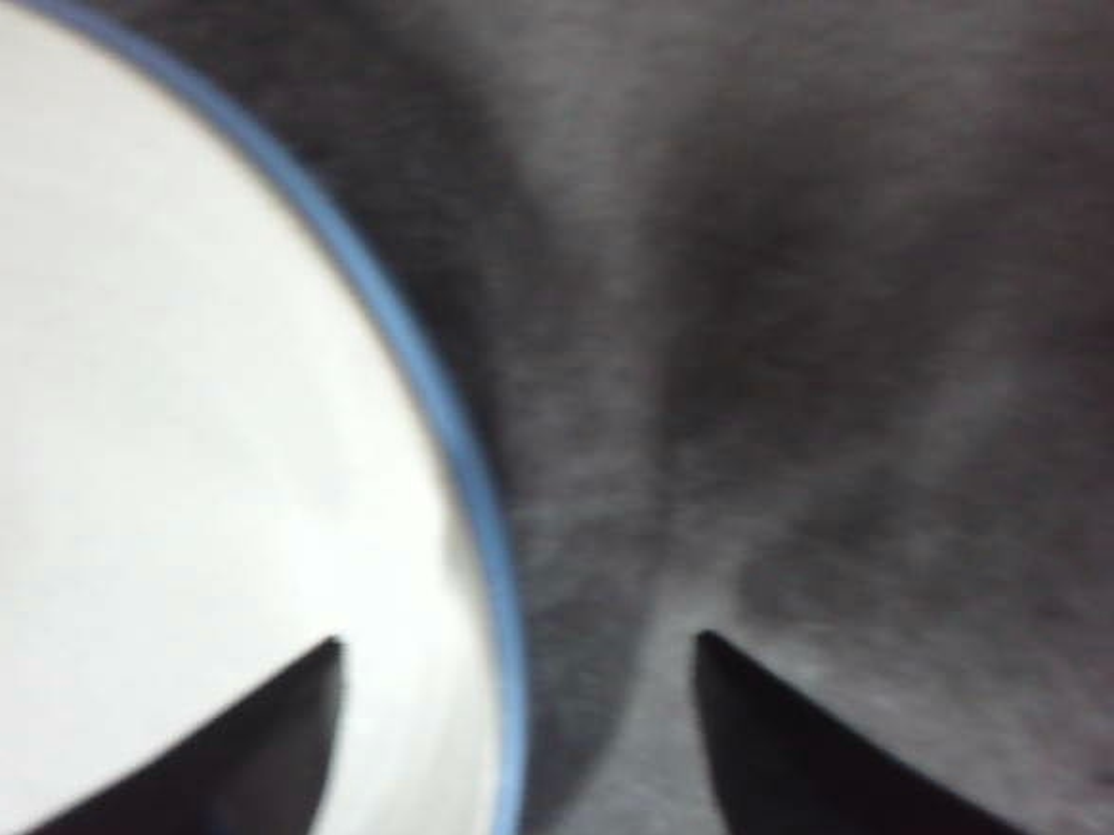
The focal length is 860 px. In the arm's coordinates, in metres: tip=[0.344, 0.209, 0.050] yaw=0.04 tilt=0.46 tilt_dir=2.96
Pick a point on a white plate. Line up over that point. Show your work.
White plate: at (178, 472)
Where the gripper would land: (578, 606)
Error right in the image ≈ -0.072 m
Error up in the image ≈ 0.016 m
Image right, in the arm's axes = (cos(yaw), sin(yaw)) = (cos(0.04), sin(0.04)) = (0.999, 0.040)
Image up, in the arm's axes = (-sin(yaw), cos(yaw)) = (-0.040, 0.999)
Move = error right * image right + error up * image up = -0.072 * (0.999, 0.040) + 0.016 * (-0.040, 0.999) = (-0.073, 0.013) m
Goal = tip + move = (0.344, 0.209) + (-0.073, 0.013) = (0.271, 0.222) m
Distance to move = sqrt((-0.073)^2 + 0.013^2) = 0.074 m
Lined up to begin with (within 0.02 m)? 0.074 >= 0.02, so no
